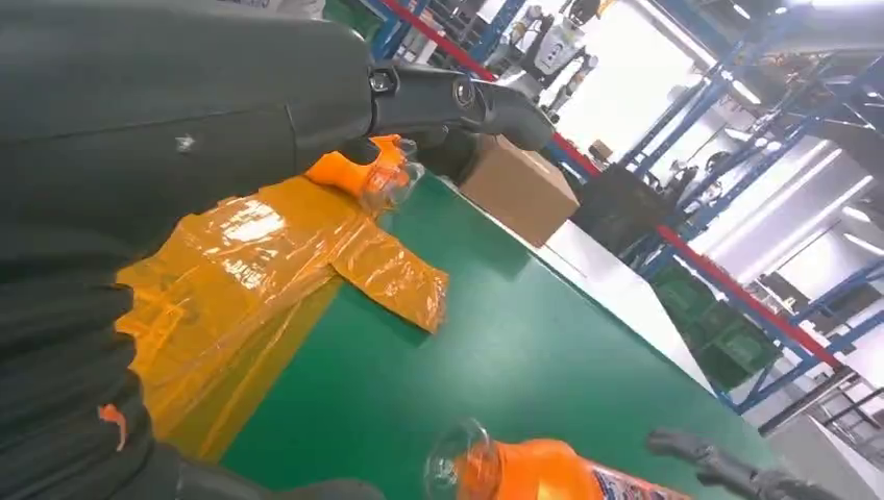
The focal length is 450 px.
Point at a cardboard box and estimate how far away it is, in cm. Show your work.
Location: (514, 184)
Endpoints: (477, 157), (564, 220)
Span in the image = sqrt((564 - 477)^2 + (220 - 157)^2) = 107 px
Actual span: about 20.7 cm
Distance from the camera = focal length * actual span / span in the image = 450 * 20.7 / 107 = 87.1 cm
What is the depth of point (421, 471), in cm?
30.0
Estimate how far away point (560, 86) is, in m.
3.022
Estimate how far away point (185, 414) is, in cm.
23.4
